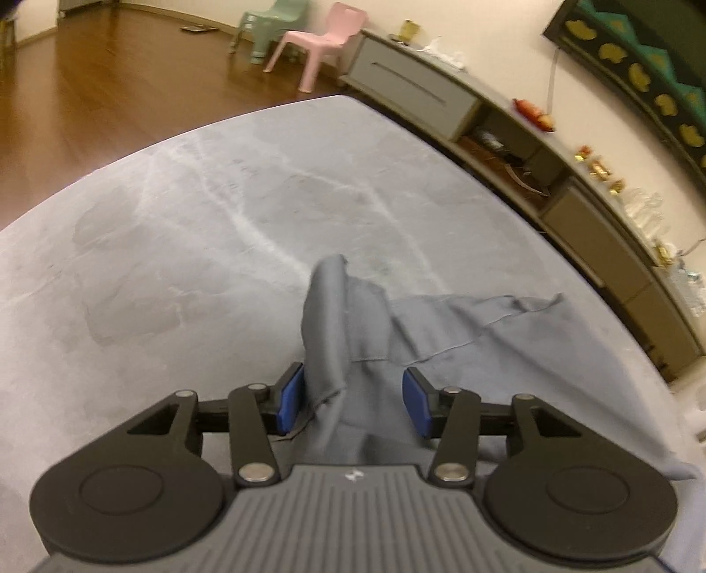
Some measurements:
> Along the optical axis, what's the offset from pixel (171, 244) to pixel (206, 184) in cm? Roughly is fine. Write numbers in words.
four centimetres
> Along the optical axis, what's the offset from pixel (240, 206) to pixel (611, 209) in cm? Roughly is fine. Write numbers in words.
seventy-three centimetres
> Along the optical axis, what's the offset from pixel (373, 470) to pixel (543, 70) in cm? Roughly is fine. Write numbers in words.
ninety-nine centimetres
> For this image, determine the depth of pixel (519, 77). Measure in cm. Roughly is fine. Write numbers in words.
one hundred fourteen centimetres
